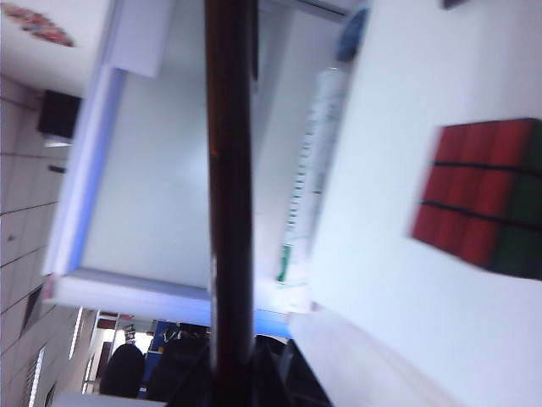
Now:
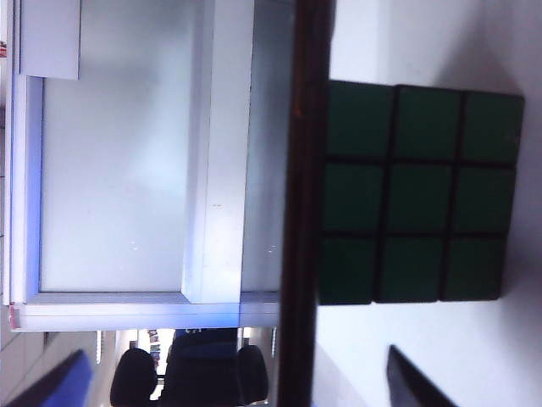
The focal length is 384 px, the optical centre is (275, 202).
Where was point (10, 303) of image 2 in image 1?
[50, 273]
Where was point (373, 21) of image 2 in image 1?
[486, 79]
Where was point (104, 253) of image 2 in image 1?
[145, 240]
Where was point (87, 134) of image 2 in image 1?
[153, 129]
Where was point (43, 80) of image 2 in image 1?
[124, 72]
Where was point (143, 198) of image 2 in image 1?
[190, 197]
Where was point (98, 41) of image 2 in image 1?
[180, 48]
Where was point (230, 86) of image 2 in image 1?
[290, 109]
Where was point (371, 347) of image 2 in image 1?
[449, 345]
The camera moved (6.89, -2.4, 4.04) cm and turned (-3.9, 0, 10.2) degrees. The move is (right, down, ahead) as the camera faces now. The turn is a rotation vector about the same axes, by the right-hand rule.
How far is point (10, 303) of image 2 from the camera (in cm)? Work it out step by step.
Match in image 1: (50, 273)
Lens distortion: small
Without the rotation = (50, 273) rotated by (3.9, 0, -10.2) degrees = (67, 284)
Disparity in x = 67 - 10 = 57 px
Pixels from centre = 67 - 275 = -208 px
Depth = (focal length * move right - pixels from centre * move ahead) / disparity = (384 * 6.89 - (-208) * 4.04) / 57 = (2645.76 - (-840.32)) / 57 = 3486.08 / 57 = 61.2 cm
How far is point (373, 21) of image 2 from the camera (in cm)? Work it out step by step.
Match in image 1: (486, 79)
Lens distortion: small
Without the rotation = (486, 79) rotated by (3.9, 0, -10.2) degrees = (464, 13)
Disparity in x = 464 - 373 = 91 px
Pixels from centre = 464 - 275 = 189 px
Depth = (focal length * move right - pixels from centre * move ahead) / disparity = (384 * 6.89 - 189 * 4.04) / 91 = (2645.76 - 763.56) / 91 = 1882.2 / 91 = 20.7 cm
